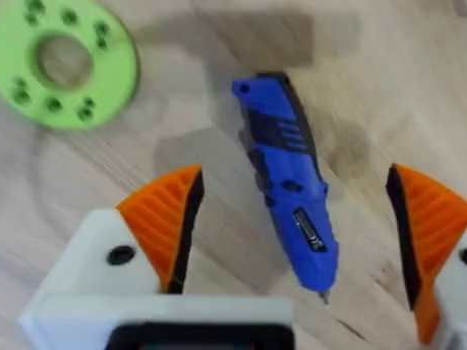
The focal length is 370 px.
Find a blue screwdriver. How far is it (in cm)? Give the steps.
Pixel: (288, 208)
Endpoints: (264, 196), (321, 178)
Size in the image = sqrt((321 - 264)^2 + (196 - 178)^2) = 60 px
Actual size: about 4.9 cm
Distance from the camera = focal length * actual size / size in the image = 370 * 4.9 / 60 = 30.2 cm
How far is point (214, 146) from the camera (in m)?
0.311
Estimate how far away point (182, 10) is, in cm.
27.0
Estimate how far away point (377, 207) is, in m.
0.378
